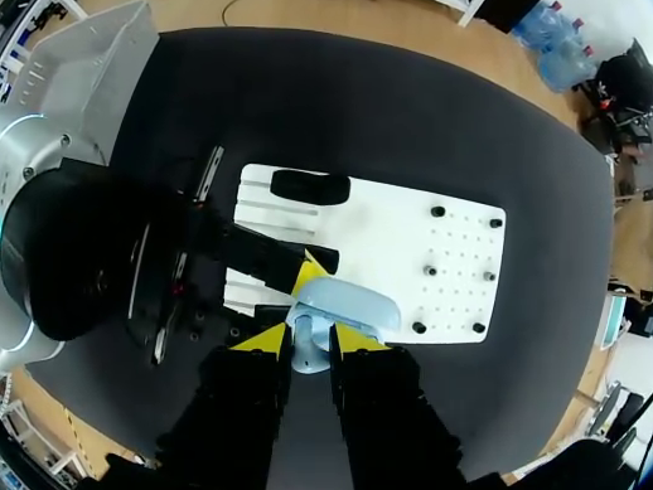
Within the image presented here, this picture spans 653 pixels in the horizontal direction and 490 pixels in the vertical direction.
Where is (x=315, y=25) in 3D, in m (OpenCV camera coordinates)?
(-0.045, -1.073, 0.982)

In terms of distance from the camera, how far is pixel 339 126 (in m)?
0.256

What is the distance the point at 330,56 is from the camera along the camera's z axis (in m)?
0.252

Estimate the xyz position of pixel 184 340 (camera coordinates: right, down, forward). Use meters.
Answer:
(-0.152, 0.106, 0.247)

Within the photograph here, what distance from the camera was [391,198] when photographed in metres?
0.254

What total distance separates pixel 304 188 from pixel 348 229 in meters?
0.060

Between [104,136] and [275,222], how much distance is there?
23.9 centimetres

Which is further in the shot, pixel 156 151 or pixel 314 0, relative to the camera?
pixel 314 0

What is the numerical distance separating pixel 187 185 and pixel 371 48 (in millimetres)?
267

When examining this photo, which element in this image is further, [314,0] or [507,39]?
[507,39]

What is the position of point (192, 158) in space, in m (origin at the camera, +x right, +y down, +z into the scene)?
(-0.142, -0.091, 0.247)

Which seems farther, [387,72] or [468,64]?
[468,64]

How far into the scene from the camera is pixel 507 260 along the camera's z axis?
27.2cm

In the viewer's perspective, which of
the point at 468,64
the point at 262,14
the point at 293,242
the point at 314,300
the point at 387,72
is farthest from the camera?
the point at 468,64

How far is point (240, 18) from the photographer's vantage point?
95.6cm

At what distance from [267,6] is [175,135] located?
4.421ft

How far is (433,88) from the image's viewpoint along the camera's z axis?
26.0cm

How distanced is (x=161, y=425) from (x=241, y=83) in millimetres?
448

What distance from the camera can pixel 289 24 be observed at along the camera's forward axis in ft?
3.196

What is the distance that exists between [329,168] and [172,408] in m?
0.350

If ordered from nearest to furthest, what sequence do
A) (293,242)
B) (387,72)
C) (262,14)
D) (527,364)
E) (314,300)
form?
(314,300)
(293,242)
(387,72)
(527,364)
(262,14)

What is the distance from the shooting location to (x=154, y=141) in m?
0.243

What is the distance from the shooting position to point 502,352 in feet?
0.907
